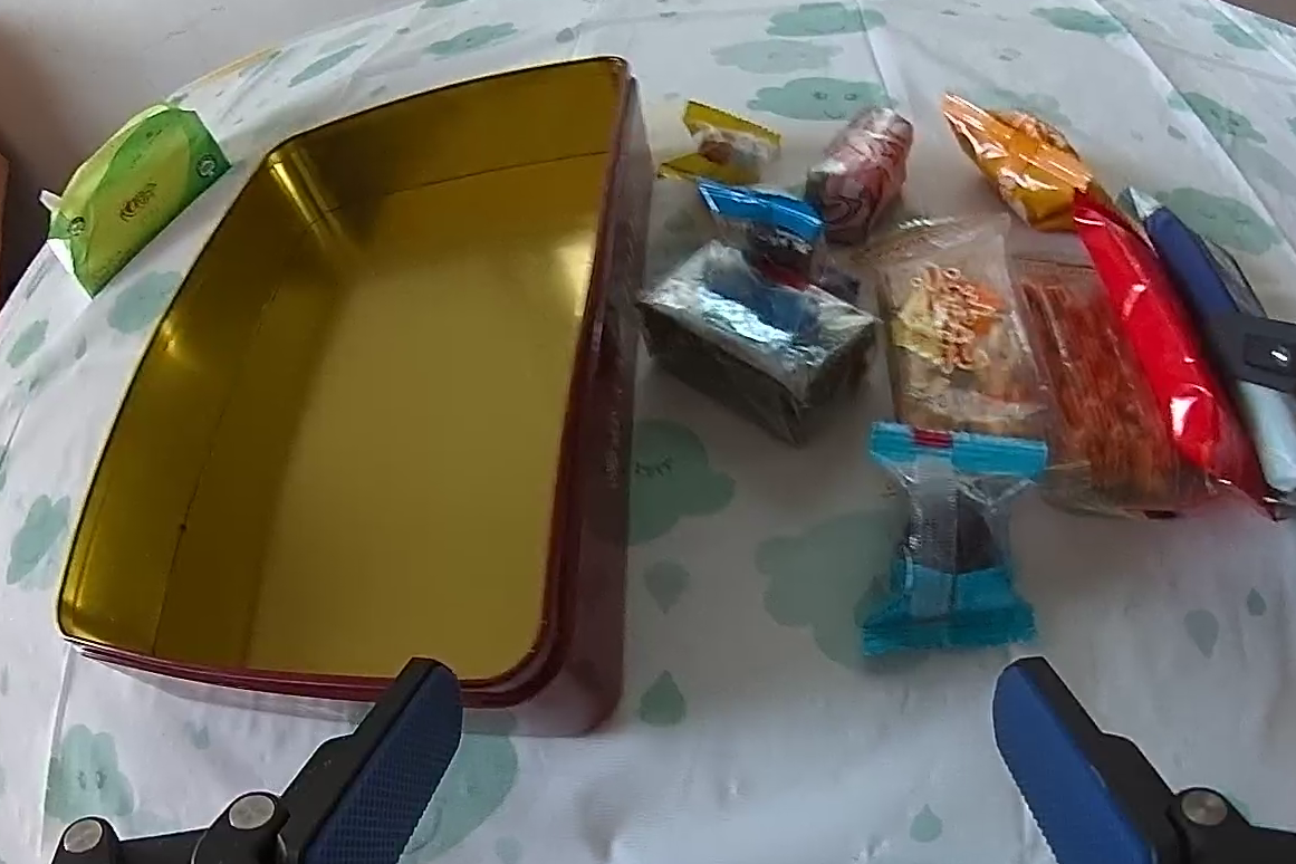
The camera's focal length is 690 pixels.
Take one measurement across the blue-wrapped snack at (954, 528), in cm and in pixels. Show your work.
Real size ≈ 5.3 cm
Edge pixels: (948, 648), (960, 432)
Apparent size = √((960 − 948)² + (648 − 432)²) = 216 px
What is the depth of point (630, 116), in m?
0.22
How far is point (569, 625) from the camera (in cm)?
12.9
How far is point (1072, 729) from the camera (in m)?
0.09
